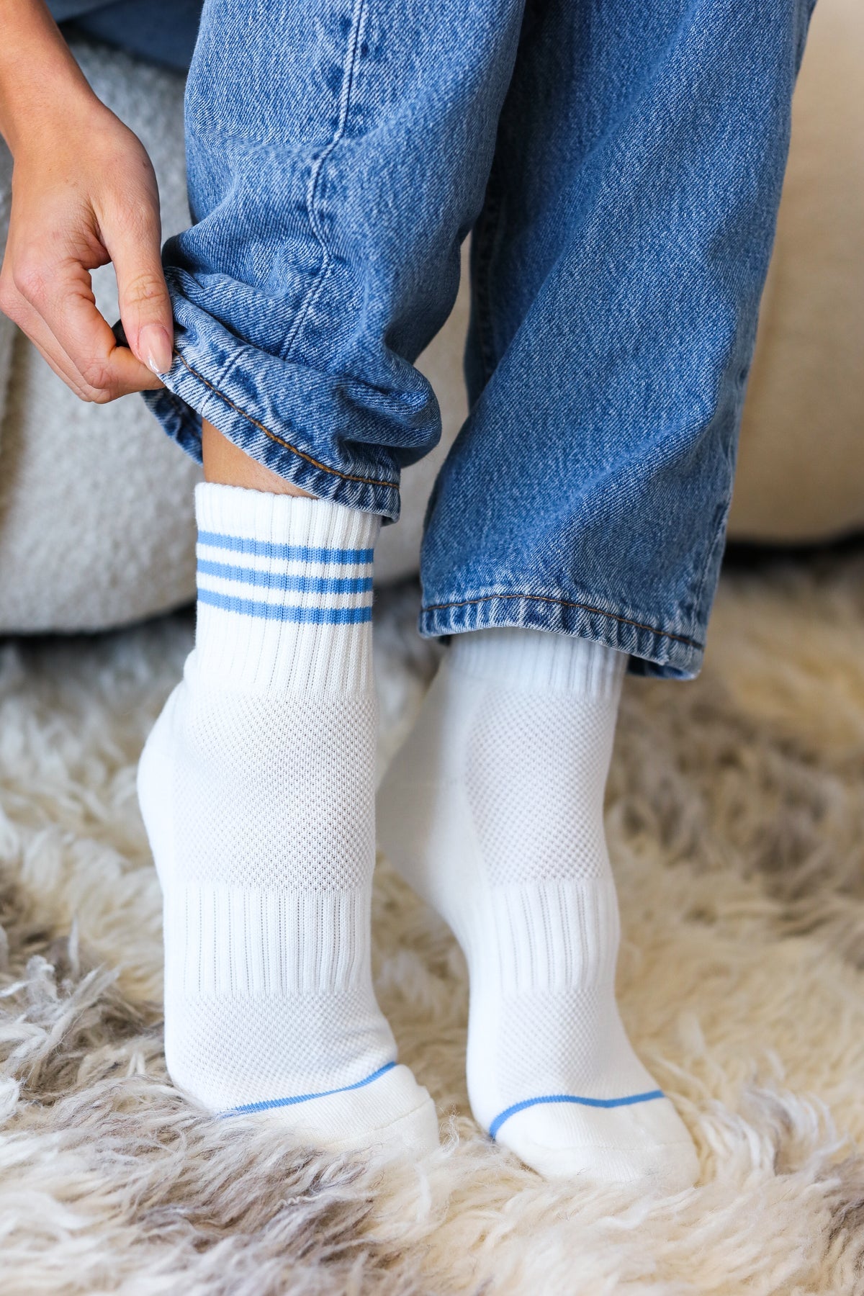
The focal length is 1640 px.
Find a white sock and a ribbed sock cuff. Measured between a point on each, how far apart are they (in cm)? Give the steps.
White sock: at (279, 832), depth: about 72.8 cm
Ribbed sock cuff: at (283, 591), depth: about 71.8 cm
Difference in the image plane: about 10.7 cm
Depth difference = 72.8 - 71.8 = 1.0 cm
Total distance = sqrt(difference in the image plane^2 + depth difference^2) = sqrt(10.7^2 + 1.0^2) = 10.7 cm
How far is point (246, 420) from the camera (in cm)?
67.9
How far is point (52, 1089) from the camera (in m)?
0.722
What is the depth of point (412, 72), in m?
0.658
